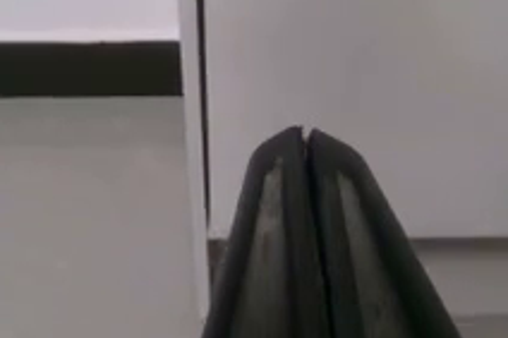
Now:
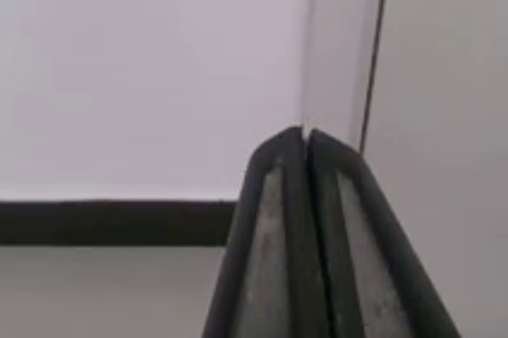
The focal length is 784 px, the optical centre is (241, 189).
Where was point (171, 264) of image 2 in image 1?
[48, 123]
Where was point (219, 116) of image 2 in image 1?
out of view
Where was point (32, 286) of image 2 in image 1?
out of view
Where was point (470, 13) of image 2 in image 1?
out of view
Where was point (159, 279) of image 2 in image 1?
[32, 141]
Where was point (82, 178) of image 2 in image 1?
out of view
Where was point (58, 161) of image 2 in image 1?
out of view
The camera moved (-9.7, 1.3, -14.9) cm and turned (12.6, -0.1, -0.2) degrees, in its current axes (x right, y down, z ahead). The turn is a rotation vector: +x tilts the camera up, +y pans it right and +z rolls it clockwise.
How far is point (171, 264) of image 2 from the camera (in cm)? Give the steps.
In image 1: (48, 123)
Lens distortion: small
With the camera's turn undone = (48, 123) rotated by (-12.6, 0.1, 0.2) degrees = (48, 296)
Disparity in x = 48 - 171 = -123 px
Pixels from centre = 48 - 241 = -193 px
Depth = (focal length · move right - pixels from centre · move ahead) / disparity = (784 · (-9.7) - (-193) · (-14.9)) / (-123) = (-7604.8 - 2875.7) / (-123) = -10480.5 / (-123) = 85.2 cm
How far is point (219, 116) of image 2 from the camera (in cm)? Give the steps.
In image 1: out of view, so can't triangulate
Depth by eye ≈ 77.4 cm
